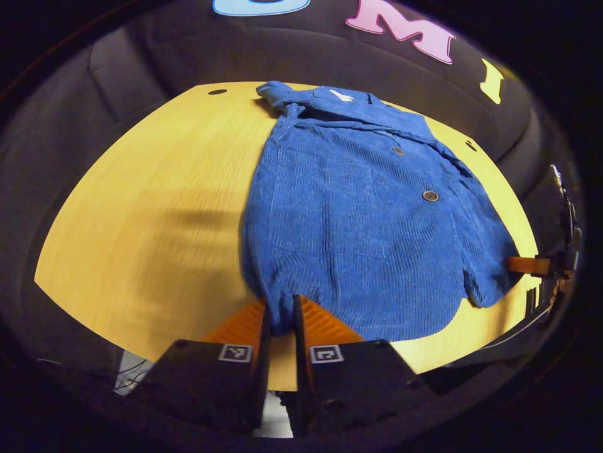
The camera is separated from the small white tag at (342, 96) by 41.8cm.
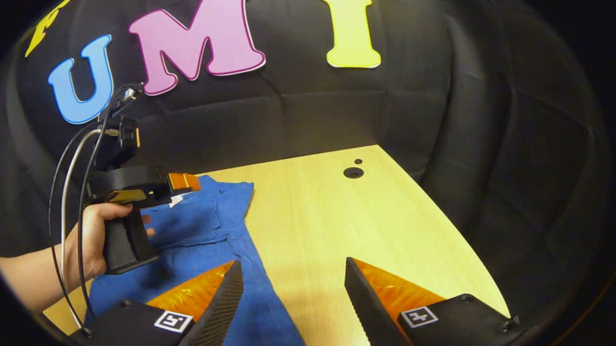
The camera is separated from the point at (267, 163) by 67.7cm.
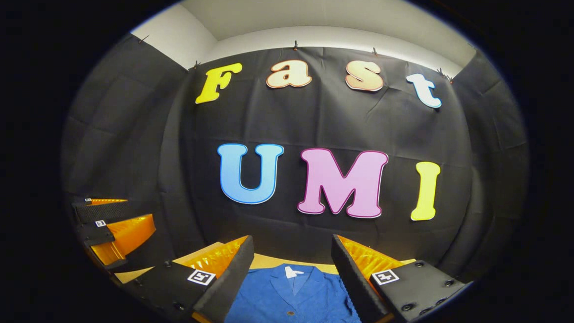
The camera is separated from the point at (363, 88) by 63.9cm.
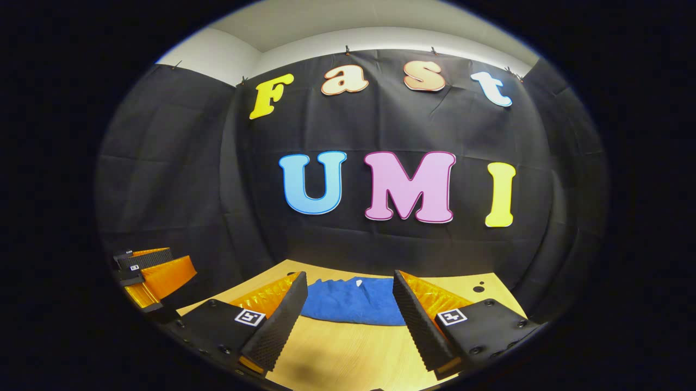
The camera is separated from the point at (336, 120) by 69.9cm.
